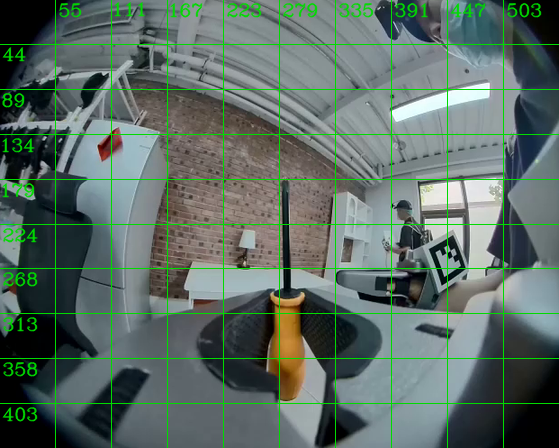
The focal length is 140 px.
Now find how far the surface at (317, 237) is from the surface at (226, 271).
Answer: The surface at (226, 271) and the surface at (317, 237) sit about 139 cm from each other.
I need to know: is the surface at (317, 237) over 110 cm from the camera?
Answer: yes
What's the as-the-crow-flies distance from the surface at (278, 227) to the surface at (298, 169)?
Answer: Measured in 3D, the distance from the surface at (278, 227) to the surface at (298, 169) is 90 cm.
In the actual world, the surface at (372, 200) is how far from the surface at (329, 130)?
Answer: distance from the surface at (372, 200) to the surface at (329, 130) is roughly 199 cm
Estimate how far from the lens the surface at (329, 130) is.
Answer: The surface at (329, 130) lies at roughly 154 cm from the camera.
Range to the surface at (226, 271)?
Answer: Seen from the camera, the surface at (226, 271) lies at a depth of 109 cm.
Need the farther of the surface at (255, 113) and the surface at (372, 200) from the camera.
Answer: Between the surface at (372, 200) and the surface at (255, 113), the one that lies farther from the camera is the surface at (372, 200).
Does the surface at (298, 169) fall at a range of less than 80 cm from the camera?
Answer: no
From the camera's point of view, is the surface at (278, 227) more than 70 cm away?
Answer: yes
